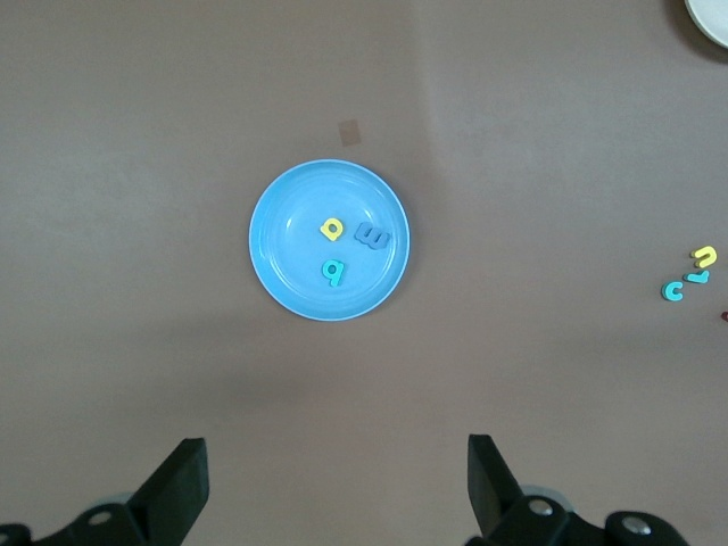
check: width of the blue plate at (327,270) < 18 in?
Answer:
Yes.
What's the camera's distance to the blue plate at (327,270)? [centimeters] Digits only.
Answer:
55.9
